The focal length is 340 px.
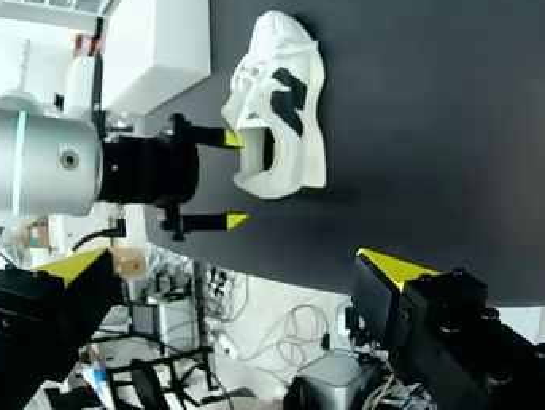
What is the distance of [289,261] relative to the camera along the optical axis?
536 millimetres

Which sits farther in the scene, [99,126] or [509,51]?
[99,126]

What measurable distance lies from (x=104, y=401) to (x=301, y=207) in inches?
79.08

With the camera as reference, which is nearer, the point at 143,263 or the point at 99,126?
the point at 99,126

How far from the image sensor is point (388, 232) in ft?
1.336

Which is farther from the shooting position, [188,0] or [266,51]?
[188,0]

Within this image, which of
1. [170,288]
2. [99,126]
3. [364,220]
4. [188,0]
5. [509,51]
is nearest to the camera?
[509,51]

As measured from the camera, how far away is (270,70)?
17.00 inches

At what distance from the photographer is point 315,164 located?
0.462m

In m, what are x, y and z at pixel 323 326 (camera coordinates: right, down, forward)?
(0.237, 0.562, 1.464)

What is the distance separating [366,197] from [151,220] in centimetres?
69.1

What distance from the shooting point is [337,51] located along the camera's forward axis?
1.427 ft

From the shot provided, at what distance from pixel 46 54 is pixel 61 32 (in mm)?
445

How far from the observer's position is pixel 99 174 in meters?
0.280

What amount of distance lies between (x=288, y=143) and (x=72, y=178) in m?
0.268

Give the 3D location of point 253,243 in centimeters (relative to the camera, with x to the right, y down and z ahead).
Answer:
(-3.3, 7.0, 59.9)

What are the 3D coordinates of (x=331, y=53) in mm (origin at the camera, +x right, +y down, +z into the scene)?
(89, -213, 443)

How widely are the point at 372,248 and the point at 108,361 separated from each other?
103.95 inches

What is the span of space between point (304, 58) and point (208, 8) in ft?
1.232

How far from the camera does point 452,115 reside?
33.1 centimetres

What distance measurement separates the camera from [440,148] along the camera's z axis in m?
0.347

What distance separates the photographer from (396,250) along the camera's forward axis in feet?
1.312

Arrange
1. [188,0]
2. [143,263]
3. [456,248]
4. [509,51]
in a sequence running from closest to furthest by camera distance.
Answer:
[509,51], [456,248], [188,0], [143,263]
